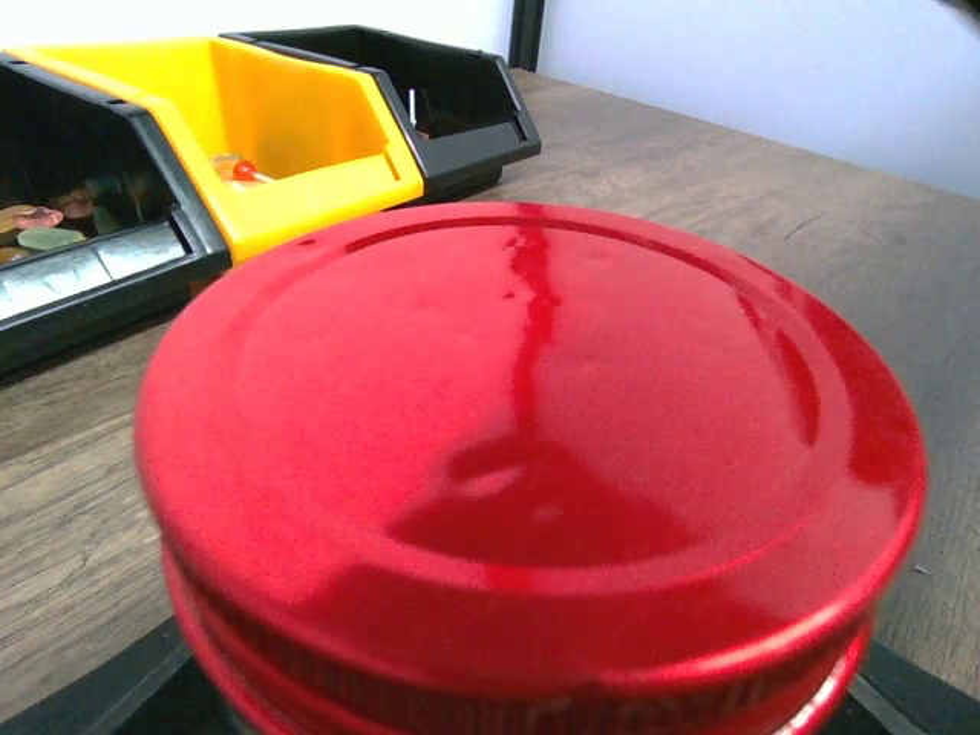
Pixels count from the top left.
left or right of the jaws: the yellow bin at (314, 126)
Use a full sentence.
To bring the tool in line with the yellow bin at (314, 126), nudge it left.
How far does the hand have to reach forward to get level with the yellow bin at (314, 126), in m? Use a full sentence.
In the pointing direction, the distance still to close between the jaws and the yellow bin at (314, 126) is 0.312 metres.
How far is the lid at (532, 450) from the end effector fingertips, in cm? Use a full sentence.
The straight-line distance between the gripper tips and the lid at (532, 450) is 5.2 centimetres.
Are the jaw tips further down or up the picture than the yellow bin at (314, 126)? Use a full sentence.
In the picture, the jaw tips appear further down.
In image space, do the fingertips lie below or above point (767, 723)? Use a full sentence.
The fingertips appear above point (767, 723) in the photo.
